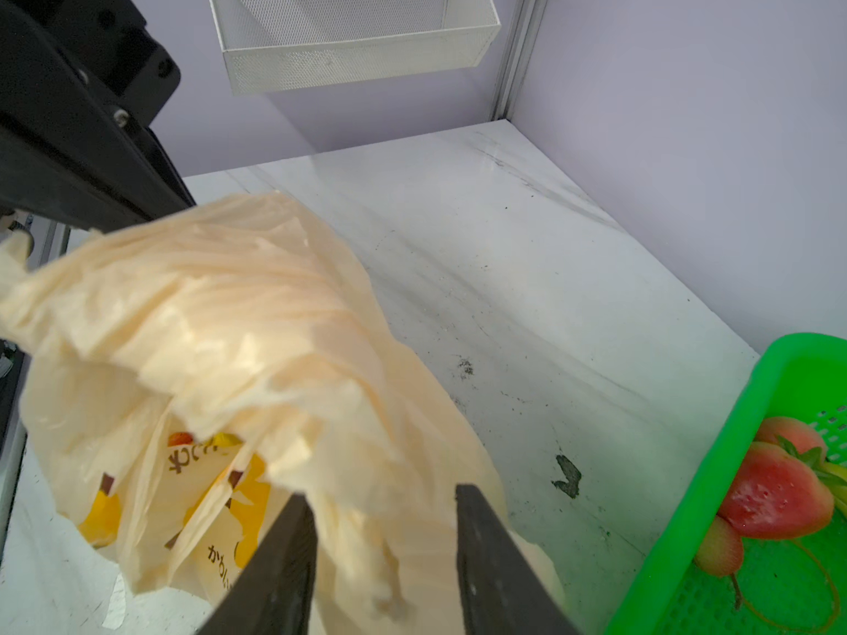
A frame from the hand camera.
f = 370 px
[request] Sideways move to line up with the dark stain near (569, 486), please. (Unit: m)
[reply] right 0.162
[request] Is the bag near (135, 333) positioned less than 0.12 m from the arm's fingertips?
[reply] Yep.
[request] Vertically, in the gripper's view, how far is the strawberry near (720, 555) from the jaws' center line? (Unit: m)
[reply] down 0.182
[request] How far sideways must you move the gripper to be aligned with the strawberry near (720, 555)? (Unit: m)
[reply] right 0.238
[request] how far do I still have to push forward to be even with the strawberry near (720, 555)
(Unit: m)
[reply] 0.090
[request] Exercise: find the lateral displacement from the fingertips to the green basket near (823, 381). (Unit: m)
[reply] right 0.363
[request] Is the gripper going to be short of the green basket even after moving 0.1 m in the direction it points?
[reply] Yep.
[request] Teleop check — nudging the hand 0.06 m forward, would it still be short of the dark stain near (569, 486)?
[reply] Yep.
